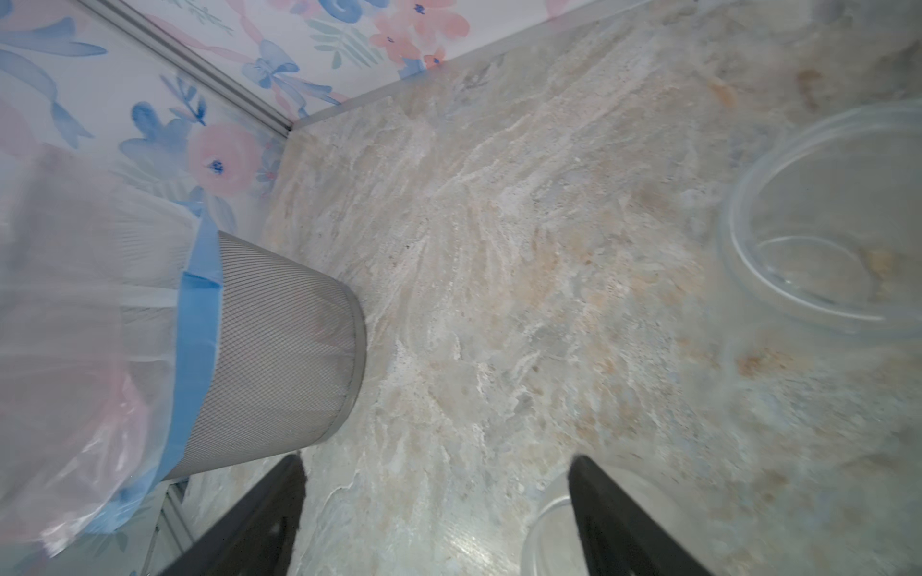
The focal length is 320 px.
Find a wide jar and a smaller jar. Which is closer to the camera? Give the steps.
Wide jar: pixel (823, 224), depth ≈ 19.4 cm
Smaller jar: pixel (549, 529), depth ≈ 24.1 cm
Compare the depths: 19.4 < 24.1
Answer: wide jar
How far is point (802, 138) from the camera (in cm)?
13.4
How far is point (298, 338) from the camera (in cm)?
32.6
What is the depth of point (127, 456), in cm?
21.5
